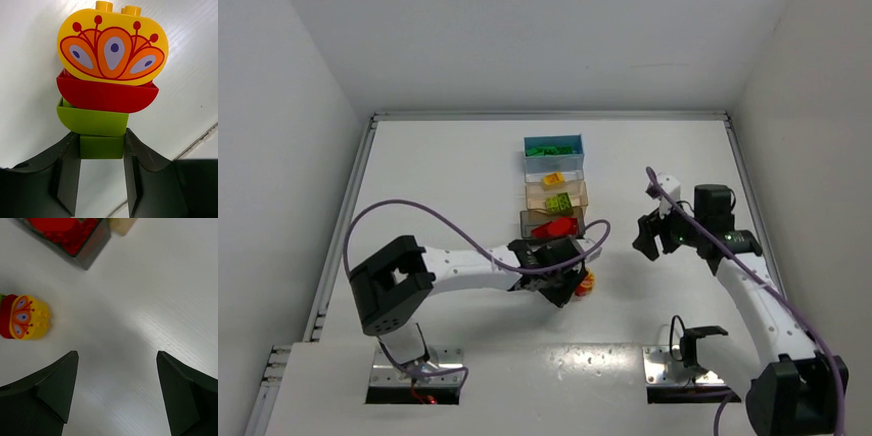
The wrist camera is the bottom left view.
[request] Say the depth of the smoky grey translucent bin located at 95,244.
[reply] 26.3 cm.
[request] Please tell me the depth of the spot at 50,291 as seen from the camera.
[reply] 30.7 cm.
[request] Estimate the real-world distance between the spot at 194,307 and the smoky grey translucent bin located at 95,244.
[reply] 17.8 cm.
[request] Depth estimate for the spot at 49,416, please.
[reply] 9.0 cm.
